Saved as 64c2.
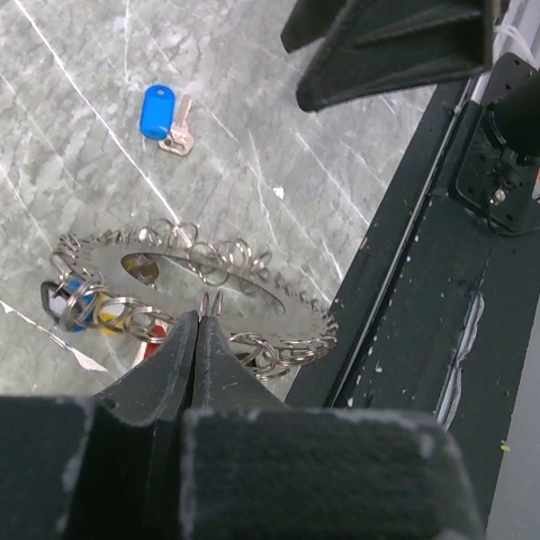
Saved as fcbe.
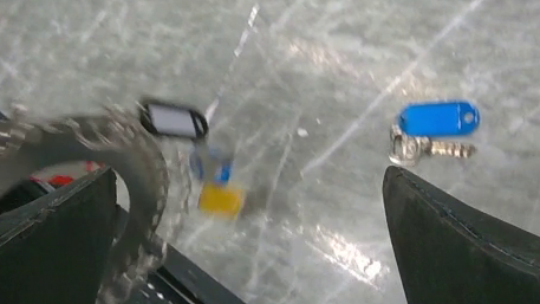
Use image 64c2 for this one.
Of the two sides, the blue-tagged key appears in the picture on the left.
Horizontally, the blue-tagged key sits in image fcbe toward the right.
